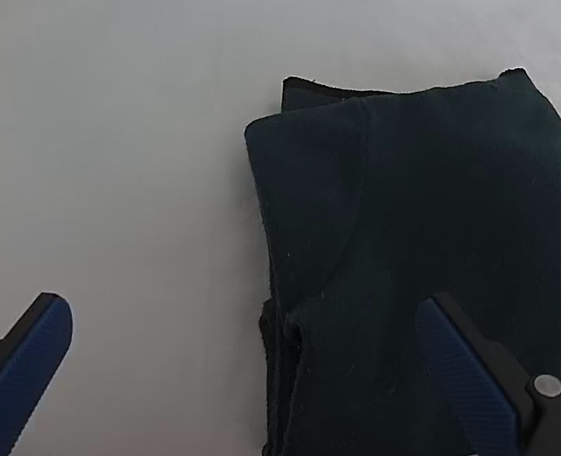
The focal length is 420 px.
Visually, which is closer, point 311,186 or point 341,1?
point 311,186

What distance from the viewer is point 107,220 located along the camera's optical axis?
9.91 inches

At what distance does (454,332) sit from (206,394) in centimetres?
13.8

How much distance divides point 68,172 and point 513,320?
29.9cm

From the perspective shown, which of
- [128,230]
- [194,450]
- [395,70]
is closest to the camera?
[194,450]

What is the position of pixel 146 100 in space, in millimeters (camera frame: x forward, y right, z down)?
(318, -109, -103)

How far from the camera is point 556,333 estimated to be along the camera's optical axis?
0.594 ft

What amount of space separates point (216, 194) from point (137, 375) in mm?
125

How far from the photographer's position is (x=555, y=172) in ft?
0.762

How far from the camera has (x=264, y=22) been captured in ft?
1.279

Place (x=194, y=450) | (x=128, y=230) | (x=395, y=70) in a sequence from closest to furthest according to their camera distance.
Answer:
(x=194, y=450)
(x=128, y=230)
(x=395, y=70)

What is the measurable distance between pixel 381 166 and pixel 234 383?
0.158m

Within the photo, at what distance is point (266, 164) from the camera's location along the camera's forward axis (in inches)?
10.49

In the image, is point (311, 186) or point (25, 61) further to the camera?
point (25, 61)

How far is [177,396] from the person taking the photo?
0.194 m

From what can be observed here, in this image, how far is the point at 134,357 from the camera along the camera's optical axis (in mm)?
203

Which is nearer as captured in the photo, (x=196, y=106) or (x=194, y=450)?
(x=194, y=450)

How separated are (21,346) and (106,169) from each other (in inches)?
8.56

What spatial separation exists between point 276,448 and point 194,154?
0.655 ft

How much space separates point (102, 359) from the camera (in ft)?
0.660

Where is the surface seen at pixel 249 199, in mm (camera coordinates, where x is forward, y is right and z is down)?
(267, -20, -18)

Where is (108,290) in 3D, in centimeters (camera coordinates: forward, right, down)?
(22.4, -9.7, 3.8)

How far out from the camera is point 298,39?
0.373 m
